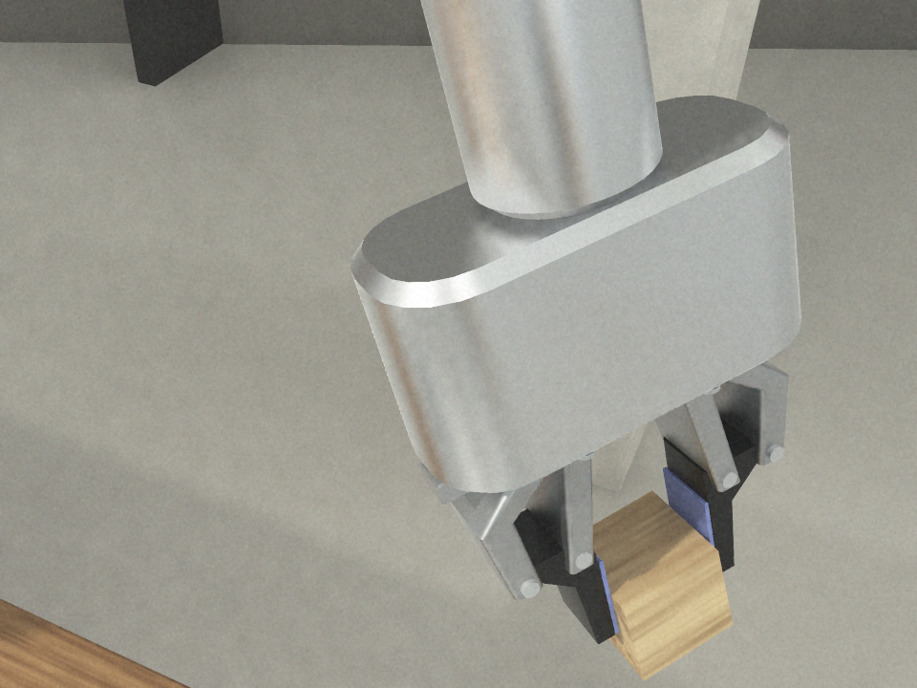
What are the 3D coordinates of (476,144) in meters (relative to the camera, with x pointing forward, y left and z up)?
(0.188, -0.003, 0.038)

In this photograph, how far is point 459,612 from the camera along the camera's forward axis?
1.369 m

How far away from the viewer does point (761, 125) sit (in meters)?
0.204

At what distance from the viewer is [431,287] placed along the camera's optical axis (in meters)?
0.183

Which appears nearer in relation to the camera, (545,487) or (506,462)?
(506,462)

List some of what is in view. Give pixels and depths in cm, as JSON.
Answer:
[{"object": "cube", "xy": [660, 584], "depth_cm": 25.1}]

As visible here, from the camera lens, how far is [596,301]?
7.63 inches

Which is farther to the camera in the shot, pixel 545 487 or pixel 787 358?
pixel 787 358

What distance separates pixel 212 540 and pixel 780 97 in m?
1.966

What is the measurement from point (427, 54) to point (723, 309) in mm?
2675

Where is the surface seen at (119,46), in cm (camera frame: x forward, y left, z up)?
(271.8, 94.4, 82.9)

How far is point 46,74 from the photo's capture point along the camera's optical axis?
2.572 meters

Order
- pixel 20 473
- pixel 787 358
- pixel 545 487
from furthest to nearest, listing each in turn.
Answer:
pixel 787 358
pixel 20 473
pixel 545 487

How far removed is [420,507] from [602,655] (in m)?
0.356

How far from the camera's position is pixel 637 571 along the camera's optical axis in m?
0.257

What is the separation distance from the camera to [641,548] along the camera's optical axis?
0.263 metres

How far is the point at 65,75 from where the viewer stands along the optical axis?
2568mm

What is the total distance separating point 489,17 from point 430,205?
51mm
